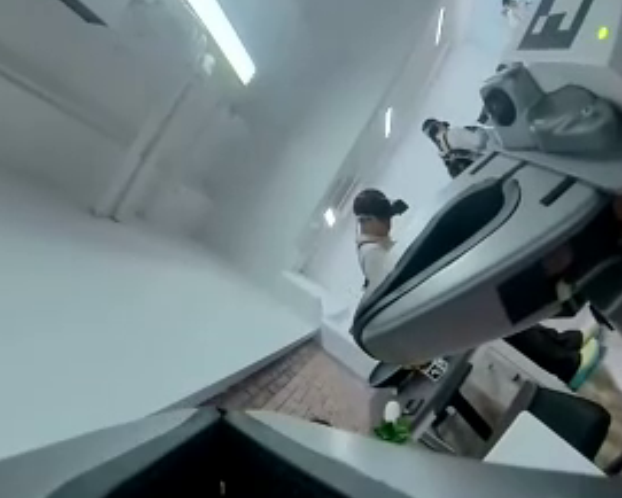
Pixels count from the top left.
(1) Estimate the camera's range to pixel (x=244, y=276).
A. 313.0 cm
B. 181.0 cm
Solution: A. 313.0 cm
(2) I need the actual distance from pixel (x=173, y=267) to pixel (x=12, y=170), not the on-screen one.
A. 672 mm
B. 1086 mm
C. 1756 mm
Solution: B. 1086 mm
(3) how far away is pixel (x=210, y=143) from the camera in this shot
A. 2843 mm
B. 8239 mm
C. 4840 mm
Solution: A. 2843 mm
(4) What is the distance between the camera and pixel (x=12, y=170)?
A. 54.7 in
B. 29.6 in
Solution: A. 54.7 in
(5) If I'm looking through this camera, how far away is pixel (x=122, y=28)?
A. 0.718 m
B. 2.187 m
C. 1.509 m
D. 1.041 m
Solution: C. 1.509 m
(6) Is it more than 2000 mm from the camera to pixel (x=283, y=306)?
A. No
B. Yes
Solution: B. Yes
